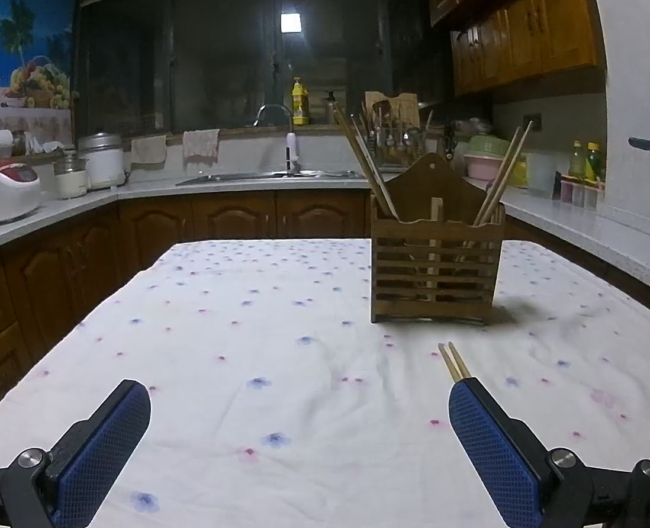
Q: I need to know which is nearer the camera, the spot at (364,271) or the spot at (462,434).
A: The spot at (462,434).
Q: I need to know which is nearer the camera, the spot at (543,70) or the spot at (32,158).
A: The spot at (543,70).
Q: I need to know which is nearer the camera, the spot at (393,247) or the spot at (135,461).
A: The spot at (135,461).
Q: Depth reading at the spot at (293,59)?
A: 1.906 m.
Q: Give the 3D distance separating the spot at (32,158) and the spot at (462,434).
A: 2.020 m.
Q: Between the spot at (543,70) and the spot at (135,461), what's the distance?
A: 1.480 m.
